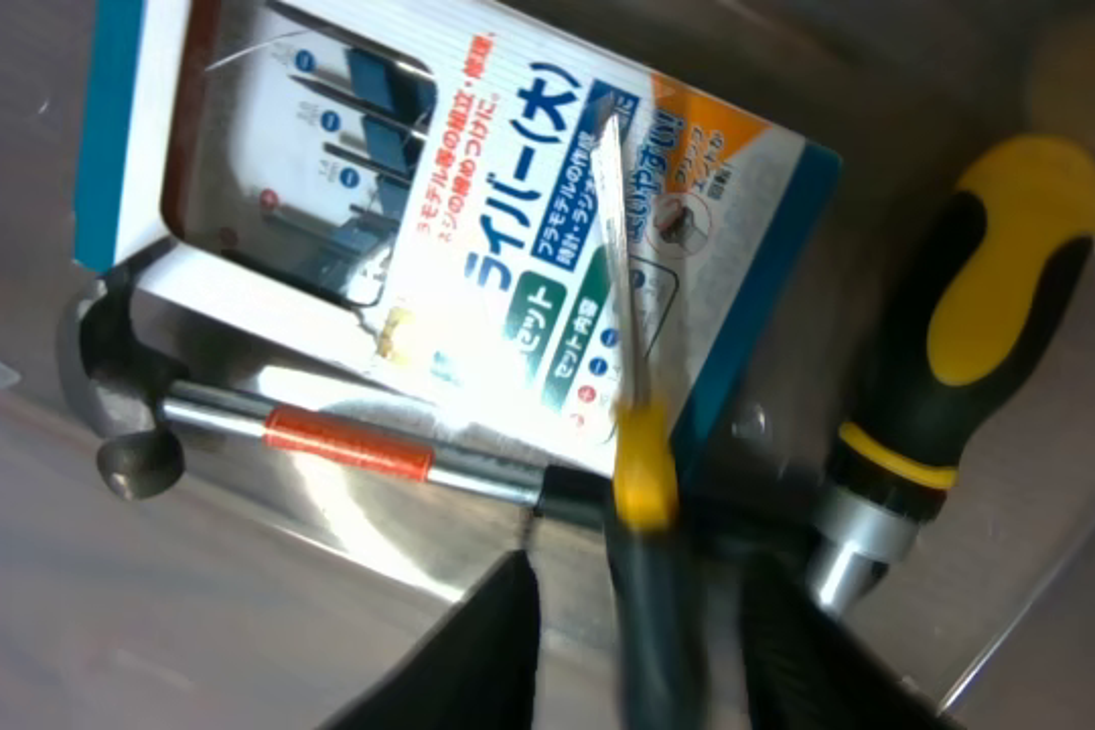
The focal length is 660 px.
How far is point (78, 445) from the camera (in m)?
0.172
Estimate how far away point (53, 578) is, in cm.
18.4
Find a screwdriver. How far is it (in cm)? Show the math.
Position in the image: (982, 295)
Edges: (877, 337), (1001, 405)
Apparent size = sqrt((1001 - 877)**2 + (405 - 337)**2) = 141 px
Physical size ~ 2.7 cm
Depth = focal length * physical size / apparent size = 660 * 2.7 / 141 = 12.6 cm
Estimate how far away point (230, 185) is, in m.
0.131
